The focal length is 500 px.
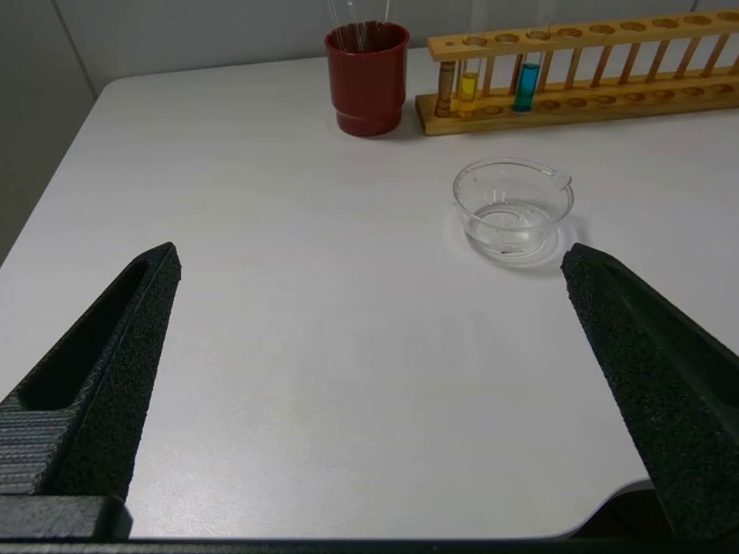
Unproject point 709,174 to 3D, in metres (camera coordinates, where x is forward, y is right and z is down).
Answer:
(0.447, 0.292, -0.089)

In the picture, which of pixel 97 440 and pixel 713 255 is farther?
pixel 713 255

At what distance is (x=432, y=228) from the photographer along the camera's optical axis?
0.414 meters

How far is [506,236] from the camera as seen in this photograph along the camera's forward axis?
399 mm

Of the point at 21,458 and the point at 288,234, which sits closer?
the point at 21,458

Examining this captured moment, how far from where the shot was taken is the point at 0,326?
1.160 feet

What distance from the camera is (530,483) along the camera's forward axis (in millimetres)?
273

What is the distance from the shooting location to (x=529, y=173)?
44.9 centimetres

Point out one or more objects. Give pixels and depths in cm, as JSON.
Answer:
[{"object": "container", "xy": [512, 206], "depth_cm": 42.5}, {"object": "dark red cup", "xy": [366, 78], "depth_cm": 46.3}]

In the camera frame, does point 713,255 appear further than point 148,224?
No

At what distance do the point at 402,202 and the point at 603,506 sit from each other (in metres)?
0.269

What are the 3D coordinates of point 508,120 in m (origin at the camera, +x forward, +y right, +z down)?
(0.504, 0.137, -0.156)

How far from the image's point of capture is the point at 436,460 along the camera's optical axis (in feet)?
0.928

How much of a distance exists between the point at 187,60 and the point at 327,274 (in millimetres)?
445

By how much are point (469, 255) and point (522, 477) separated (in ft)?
0.558

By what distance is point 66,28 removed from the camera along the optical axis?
1.956 feet

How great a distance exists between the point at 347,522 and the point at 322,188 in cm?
28.7

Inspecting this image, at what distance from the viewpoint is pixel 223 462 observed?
28.3cm
